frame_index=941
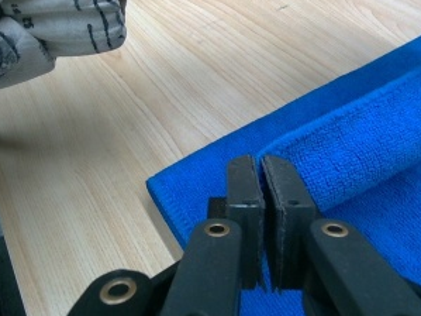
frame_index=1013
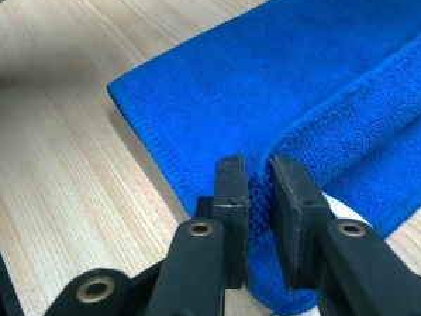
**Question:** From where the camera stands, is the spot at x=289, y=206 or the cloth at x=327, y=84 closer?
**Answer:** The spot at x=289, y=206

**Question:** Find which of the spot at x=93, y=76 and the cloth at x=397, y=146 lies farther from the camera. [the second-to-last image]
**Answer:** The spot at x=93, y=76

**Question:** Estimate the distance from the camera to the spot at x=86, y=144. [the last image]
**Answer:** 17.2 cm

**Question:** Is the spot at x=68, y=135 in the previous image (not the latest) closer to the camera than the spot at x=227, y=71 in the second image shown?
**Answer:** No

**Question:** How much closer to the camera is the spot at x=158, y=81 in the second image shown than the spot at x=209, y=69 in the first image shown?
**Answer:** 10.0 cm

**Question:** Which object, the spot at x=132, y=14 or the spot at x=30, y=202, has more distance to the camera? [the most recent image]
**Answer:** The spot at x=132, y=14

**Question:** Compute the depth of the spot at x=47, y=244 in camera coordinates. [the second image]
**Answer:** 14.5 cm

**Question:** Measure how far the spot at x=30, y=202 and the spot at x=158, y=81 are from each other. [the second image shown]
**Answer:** 8.9 cm

